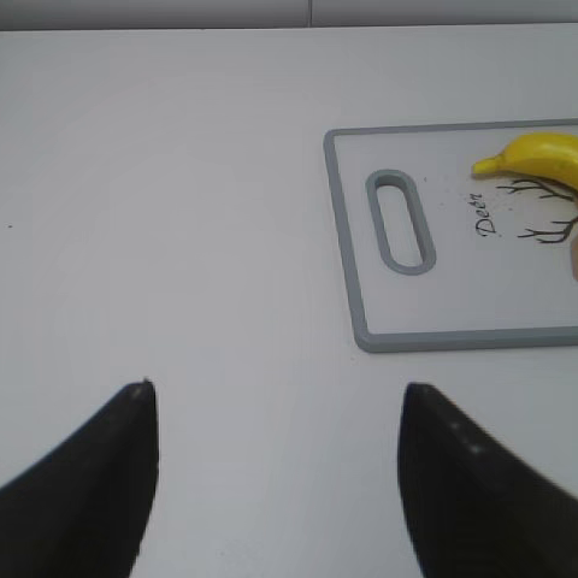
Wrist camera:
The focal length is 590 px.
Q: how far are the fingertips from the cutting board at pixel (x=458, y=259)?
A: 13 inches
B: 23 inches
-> A
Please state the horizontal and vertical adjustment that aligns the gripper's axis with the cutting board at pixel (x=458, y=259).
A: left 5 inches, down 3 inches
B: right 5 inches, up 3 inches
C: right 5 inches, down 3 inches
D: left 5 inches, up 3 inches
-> C
